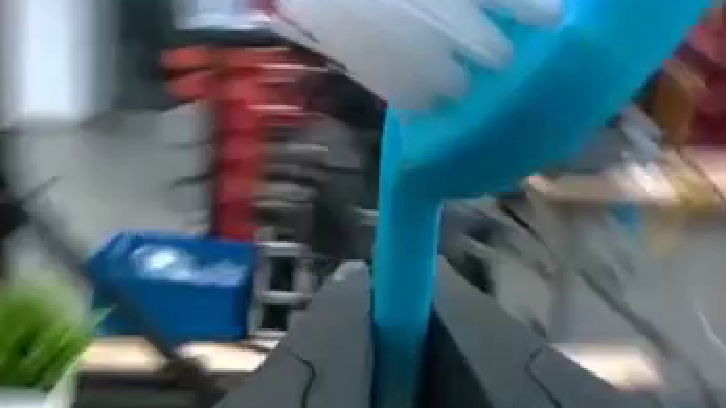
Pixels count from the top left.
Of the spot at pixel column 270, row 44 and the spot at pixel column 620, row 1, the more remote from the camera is the spot at pixel column 270, row 44.
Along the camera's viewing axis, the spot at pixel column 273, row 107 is 8.2 feet out.
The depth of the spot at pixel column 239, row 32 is 8.4 feet.
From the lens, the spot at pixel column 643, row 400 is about 2.6 feet away.
